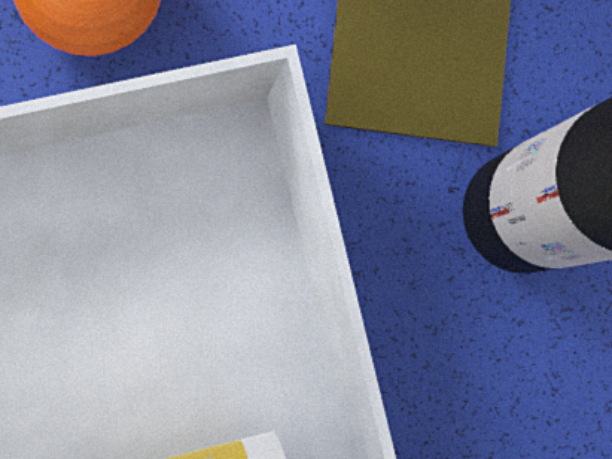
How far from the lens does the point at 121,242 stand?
1.580 ft

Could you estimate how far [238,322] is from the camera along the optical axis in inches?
19.15

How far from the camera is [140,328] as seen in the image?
479 mm

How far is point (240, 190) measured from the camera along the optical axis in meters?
0.49

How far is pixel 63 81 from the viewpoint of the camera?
488 millimetres

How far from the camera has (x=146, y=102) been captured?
444mm

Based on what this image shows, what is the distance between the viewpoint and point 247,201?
0.49 metres

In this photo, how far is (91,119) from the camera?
45.2 cm

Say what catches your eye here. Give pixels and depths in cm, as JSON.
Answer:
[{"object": "tile", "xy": [419, 49], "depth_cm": 51.3}]
